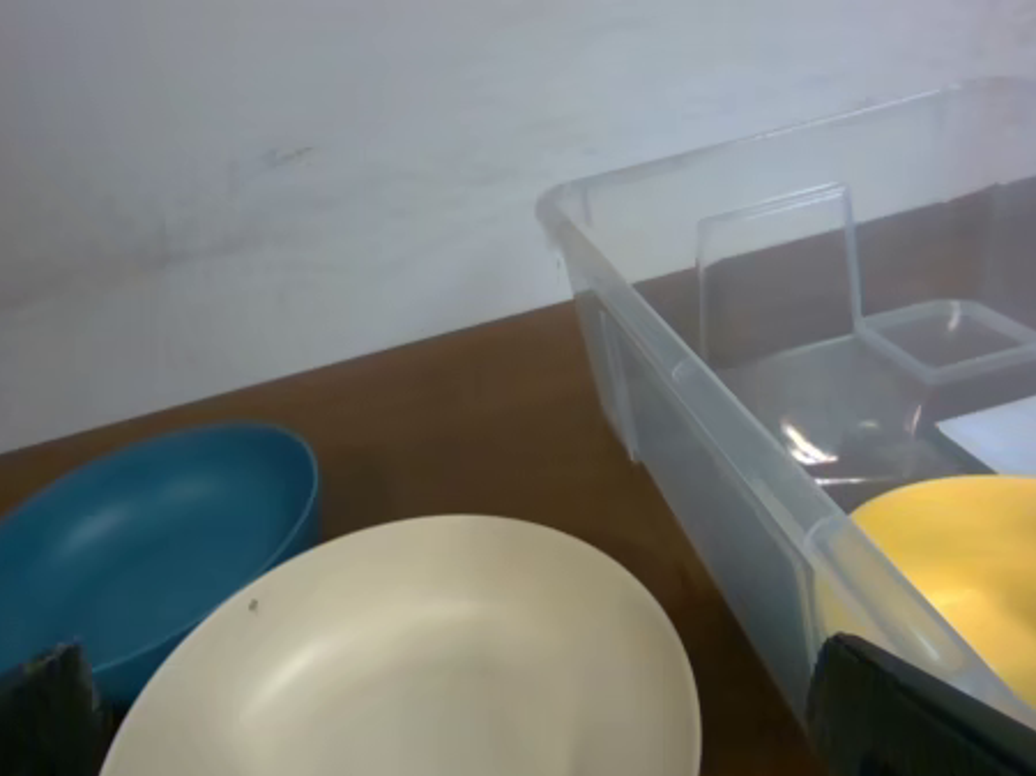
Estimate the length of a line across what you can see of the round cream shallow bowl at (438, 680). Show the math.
True size: about 19.5 cm
Opposite edges: (157, 672), (689, 672)
Size in the image = 689 - 157 = 532 px
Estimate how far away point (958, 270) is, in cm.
46.1
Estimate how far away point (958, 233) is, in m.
0.450
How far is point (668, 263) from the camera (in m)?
0.442
